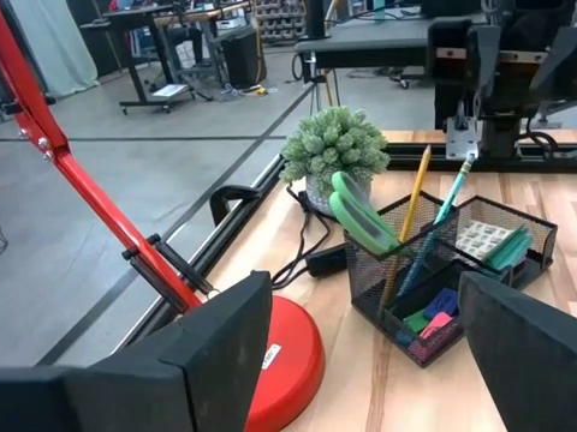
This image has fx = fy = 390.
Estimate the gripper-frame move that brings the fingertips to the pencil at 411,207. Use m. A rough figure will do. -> The TCP reaches the pencil at 411,207 after a tool-frame translation of 0.07 m to the right, 0.06 m down and 0.26 m forward.
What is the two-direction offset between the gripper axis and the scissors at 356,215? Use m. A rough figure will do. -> The in-plane displacement from the gripper axis to the scissors at 356,215 amounts to 0.01 m to the right and 0.05 m down.
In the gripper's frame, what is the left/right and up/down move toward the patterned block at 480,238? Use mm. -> Shift 164 mm to the right and 120 mm down.
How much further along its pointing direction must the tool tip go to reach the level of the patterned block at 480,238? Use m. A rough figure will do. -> That'd be 0.32 m.
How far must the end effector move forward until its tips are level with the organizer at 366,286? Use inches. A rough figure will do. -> Around 9 in to go.
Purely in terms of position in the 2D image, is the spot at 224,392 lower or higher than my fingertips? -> In the 2D image, the spot at 224,392 appears lower than the fingertips.
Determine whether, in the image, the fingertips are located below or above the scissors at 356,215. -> In the image, the fingertips are below the scissors at 356,215.
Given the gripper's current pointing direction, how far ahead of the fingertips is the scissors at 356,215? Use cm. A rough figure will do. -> About 20 cm along the axis.
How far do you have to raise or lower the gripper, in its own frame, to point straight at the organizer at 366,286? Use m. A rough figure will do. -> For the arm to point straight at the organizer at 366,286, its up/down shift in the gripper frame is 0.13 m down.
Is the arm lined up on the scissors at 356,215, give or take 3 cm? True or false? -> False.
